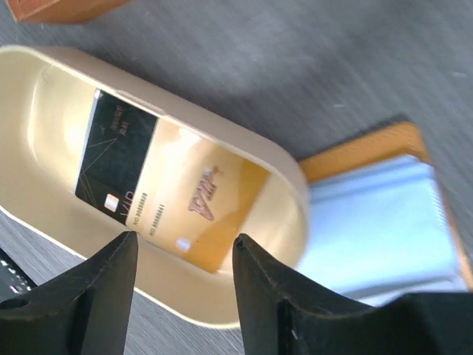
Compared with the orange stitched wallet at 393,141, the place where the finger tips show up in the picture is lower.
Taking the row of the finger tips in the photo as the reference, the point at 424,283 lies below it.
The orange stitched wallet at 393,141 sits 10.9 centimeters from the gripper's fingertips.
